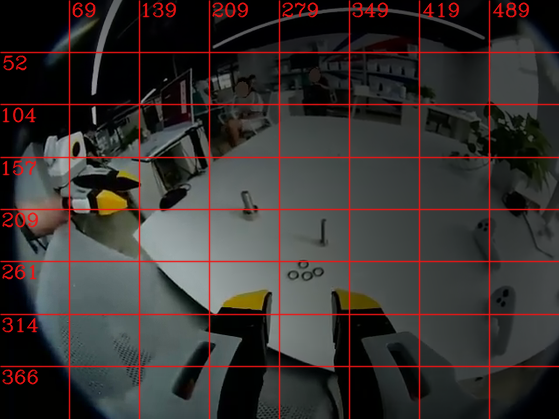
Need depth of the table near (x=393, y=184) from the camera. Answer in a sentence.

The camera depth at the table near (x=393, y=184) is 45.8 cm.

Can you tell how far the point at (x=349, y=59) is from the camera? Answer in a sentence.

From the viewpoint of this photo, the point at (x=349, y=59) is 369.6 cm away.

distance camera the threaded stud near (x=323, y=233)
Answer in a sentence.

By my estimate, the threaded stud near (x=323, y=233) is 31.4 cm from the camera.

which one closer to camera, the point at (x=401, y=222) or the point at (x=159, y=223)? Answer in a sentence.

Depth-wise, of the point at (x=401, y=222) and the point at (x=159, y=223), the nearer is the point at (x=401, y=222).

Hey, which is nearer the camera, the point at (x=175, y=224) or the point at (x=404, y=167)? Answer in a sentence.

Depth-wise, of the point at (x=175, y=224) and the point at (x=404, y=167), the nearer is the point at (x=175, y=224).

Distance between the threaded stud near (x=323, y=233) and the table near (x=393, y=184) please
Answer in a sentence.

The straight-line distance between the threaded stud near (x=323, y=233) and the table near (x=393, y=184) is 28.9 cm.

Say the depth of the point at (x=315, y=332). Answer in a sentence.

The distance from the camera to the point at (x=315, y=332) is 21.7 cm.

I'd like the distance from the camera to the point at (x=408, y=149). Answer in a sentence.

The distance between the lens and the point at (x=408, y=149) is 63.1 cm.

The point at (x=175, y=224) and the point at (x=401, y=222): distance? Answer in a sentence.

The estimated distance from the point at (x=401, y=222) to the point at (x=175, y=224) is 56.1 cm.

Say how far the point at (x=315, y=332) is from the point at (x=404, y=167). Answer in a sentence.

Going straight from the point at (x=315, y=332) to the point at (x=404, y=167) covers 55.5 cm.

